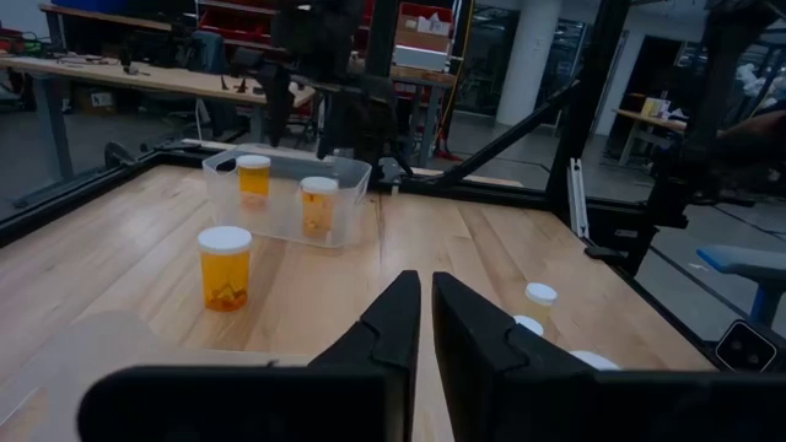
For the fingertips to be even with the large white cap at (317, 184), the arm must advance 39.6 centimetres.
Relative to the end effector, the large white cap at (317, 184) falls on the left.
